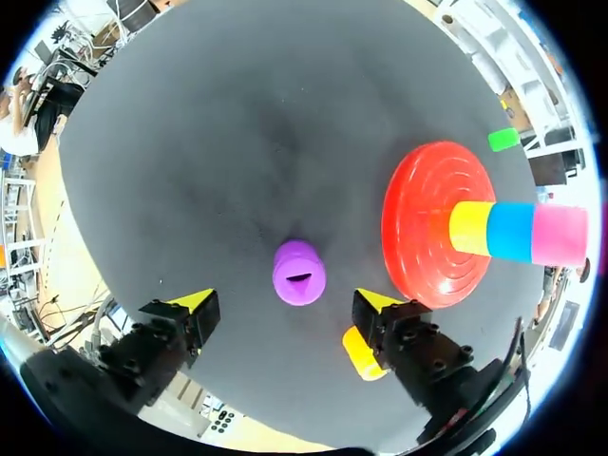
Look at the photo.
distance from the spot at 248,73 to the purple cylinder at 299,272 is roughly 7.1 in
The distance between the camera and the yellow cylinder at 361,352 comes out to 5.1 in.
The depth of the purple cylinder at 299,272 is 4.2 in.
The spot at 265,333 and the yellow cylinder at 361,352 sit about 3.4 in from each other.
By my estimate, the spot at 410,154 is 6.0 in from the camera.
